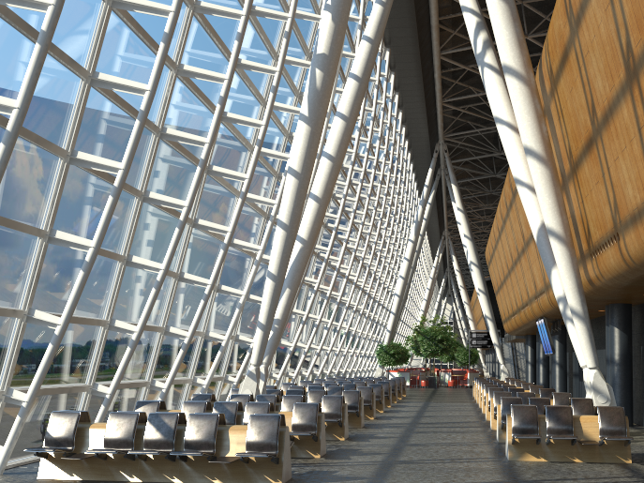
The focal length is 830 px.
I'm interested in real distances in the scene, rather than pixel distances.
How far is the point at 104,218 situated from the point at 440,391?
110 ft

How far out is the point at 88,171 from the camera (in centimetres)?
1224

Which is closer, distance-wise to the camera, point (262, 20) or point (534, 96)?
point (534, 96)

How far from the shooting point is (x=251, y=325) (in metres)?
23.6

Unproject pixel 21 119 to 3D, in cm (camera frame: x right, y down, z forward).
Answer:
(-307, -123, 868)

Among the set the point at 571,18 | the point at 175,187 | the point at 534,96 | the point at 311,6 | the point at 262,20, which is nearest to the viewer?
the point at 571,18

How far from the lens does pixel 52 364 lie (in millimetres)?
12467

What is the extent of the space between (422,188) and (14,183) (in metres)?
50.8

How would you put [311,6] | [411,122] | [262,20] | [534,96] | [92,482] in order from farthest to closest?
[411,122] > [311,6] > [262,20] > [534,96] > [92,482]

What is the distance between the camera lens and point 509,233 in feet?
101

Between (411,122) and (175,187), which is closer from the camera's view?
(175,187)

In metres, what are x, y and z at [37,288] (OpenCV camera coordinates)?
(-3.94, 0.66, 11.57)

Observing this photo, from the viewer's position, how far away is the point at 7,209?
10.5 m

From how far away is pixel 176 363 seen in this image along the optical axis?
16.4m

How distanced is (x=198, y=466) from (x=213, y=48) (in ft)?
28.0

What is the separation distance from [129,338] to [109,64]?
522 cm

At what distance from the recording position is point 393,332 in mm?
51956

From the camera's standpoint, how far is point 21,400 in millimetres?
11126

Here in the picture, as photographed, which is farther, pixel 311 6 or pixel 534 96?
pixel 311 6

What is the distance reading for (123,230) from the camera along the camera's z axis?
45.4 feet

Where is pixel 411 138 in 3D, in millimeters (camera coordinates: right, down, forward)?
(5005, -5741, 46917)

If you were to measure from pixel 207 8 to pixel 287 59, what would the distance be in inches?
215

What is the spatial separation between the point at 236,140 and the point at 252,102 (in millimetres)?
1075
